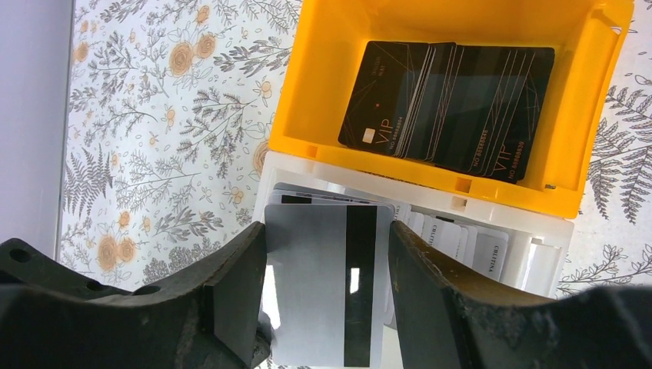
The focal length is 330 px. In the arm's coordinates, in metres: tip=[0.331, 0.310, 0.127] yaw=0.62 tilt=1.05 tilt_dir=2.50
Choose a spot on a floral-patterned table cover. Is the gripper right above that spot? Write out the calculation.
Floral-patterned table cover: pixel (180, 61)
Where the gripper would land: (327, 229)
Offset right in the picture ≈ -0.253 m
Offset up in the picture ≈ 0.189 m
Picture right, in the arm's axes = (cos(yaw), sin(yaw)) = (cos(0.62), sin(0.62)) = (0.814, 0.581)
Picture up, in the arm's axes = (-sin(yaw), cos(yaw)) = (-0.581, 0.814)
Move = offset right · picture right + offset up · picture up = -0.253 · (0.814, 0.581) + 0.189 · (-0.581, 0.814) = (-0.316, 0.007) m
Goal = tip + move = (0.331, 0.310) + (-0.316, 0.007) = (0.015, 0.317) m
Length of the move = √((-0.316)² + 0.007²) = 0.316 m
Lined up (within 0.02 m)? 0.316 ≥ 0.02, so no
